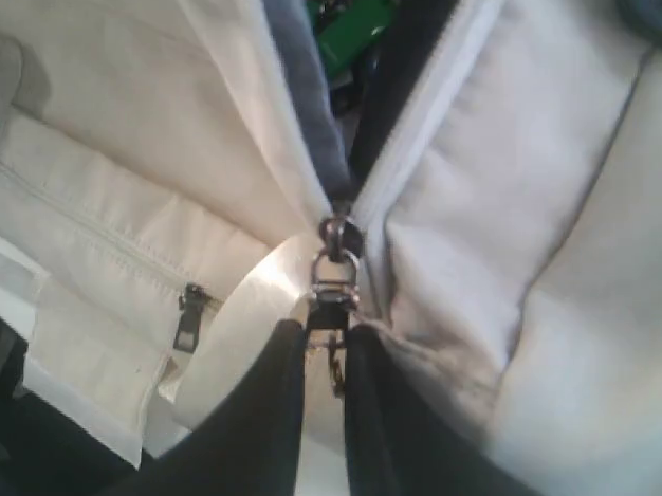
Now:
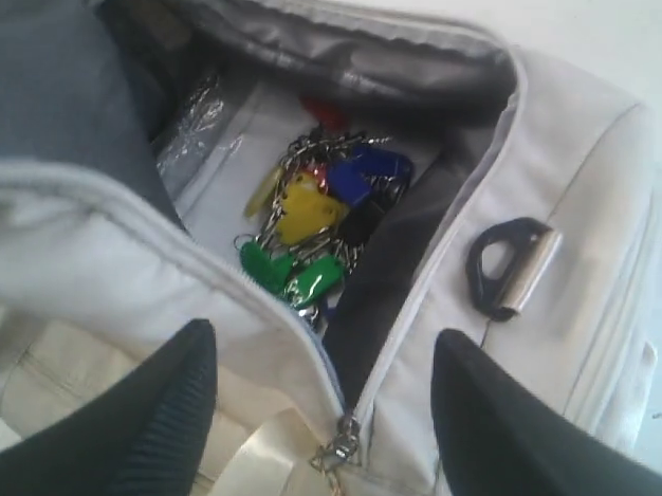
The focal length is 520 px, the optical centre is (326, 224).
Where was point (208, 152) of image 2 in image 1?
out of view
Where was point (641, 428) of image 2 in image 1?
out of view
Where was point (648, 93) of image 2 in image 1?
out of view
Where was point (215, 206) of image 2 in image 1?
out of view
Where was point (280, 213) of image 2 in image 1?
out of view
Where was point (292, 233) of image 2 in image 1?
out of view
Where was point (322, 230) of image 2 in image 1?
out of view
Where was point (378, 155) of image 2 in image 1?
out of view
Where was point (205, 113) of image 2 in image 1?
out of view
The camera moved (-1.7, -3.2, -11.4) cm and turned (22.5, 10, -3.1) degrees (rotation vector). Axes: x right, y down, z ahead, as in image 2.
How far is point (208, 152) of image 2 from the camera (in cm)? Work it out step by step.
Match in image 1: out of view, so can't triangulate
Depth ≈ 44.5 cm
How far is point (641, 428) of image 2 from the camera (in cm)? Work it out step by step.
Match in image 1: out of view, so can't triangulate
Depth ≈ 34.5 cm
